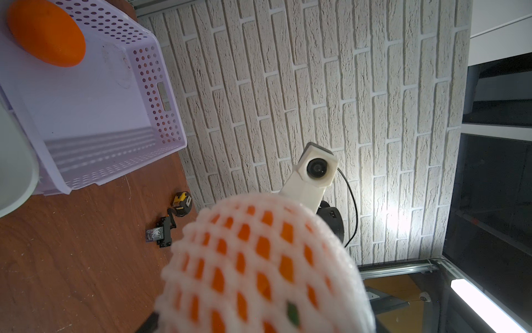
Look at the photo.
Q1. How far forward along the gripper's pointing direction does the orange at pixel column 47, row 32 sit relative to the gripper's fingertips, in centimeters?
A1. 22.8 centimeters

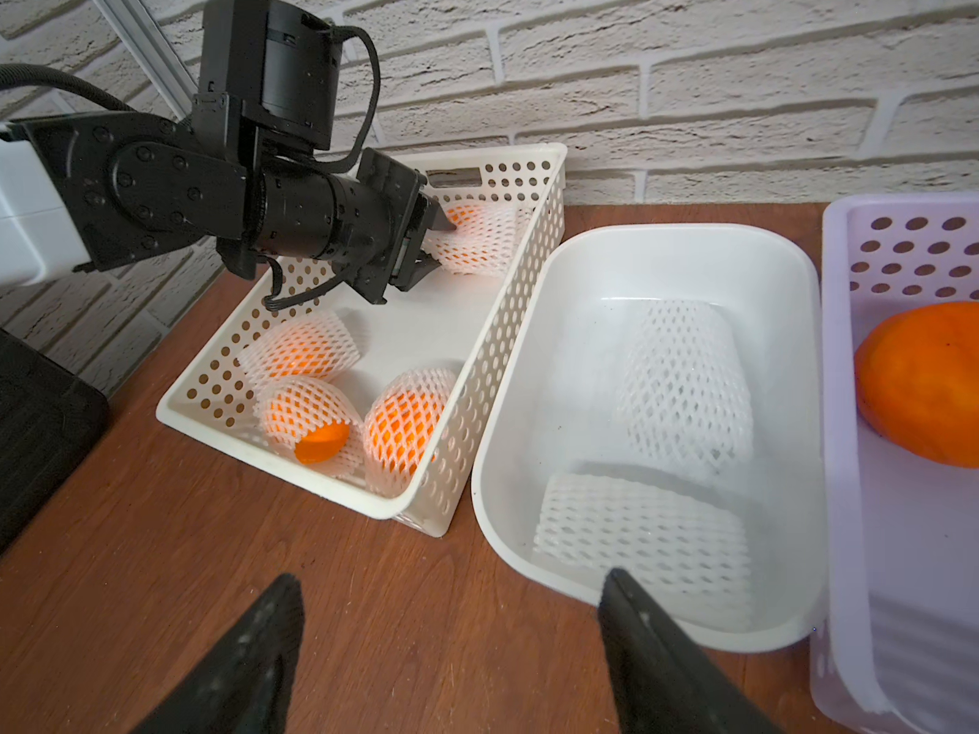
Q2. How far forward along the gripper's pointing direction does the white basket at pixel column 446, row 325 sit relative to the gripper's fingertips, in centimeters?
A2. 30.7 centimeters

